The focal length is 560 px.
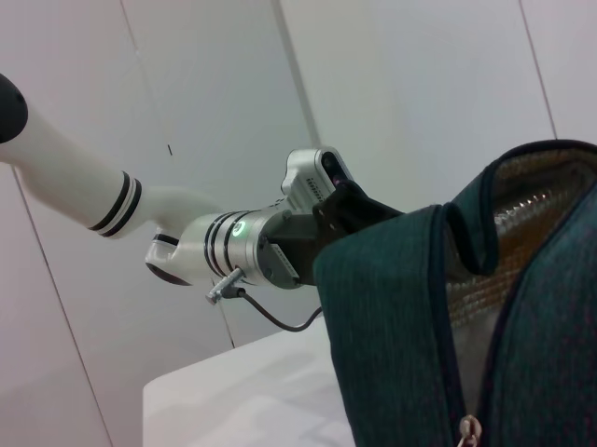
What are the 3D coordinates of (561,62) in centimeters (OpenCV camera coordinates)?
(30.4, -19.3, 67.7)

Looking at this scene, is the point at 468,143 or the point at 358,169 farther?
the point at 358,169

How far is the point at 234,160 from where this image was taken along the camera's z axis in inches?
59.24

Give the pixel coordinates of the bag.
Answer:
(391,326)

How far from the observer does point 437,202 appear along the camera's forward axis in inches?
40.64

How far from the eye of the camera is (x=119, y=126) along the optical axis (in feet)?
4.808

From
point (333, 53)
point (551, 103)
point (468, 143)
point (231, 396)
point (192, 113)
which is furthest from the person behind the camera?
point (192, 113)

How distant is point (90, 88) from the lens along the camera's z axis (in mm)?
1451

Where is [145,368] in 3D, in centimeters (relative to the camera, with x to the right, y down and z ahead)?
(-41.8, 37.7, 149.5)

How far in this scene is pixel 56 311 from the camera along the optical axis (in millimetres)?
1461

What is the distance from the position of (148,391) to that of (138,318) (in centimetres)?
84.2

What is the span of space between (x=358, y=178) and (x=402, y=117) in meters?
0.297

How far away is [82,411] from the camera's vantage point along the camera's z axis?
1.479 m

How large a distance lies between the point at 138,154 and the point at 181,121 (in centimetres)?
14.0

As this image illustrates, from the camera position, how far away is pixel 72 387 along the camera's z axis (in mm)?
1473

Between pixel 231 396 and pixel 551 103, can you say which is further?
pixel 551 103

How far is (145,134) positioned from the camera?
147.4 cm

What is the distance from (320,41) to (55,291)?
0.912 metres
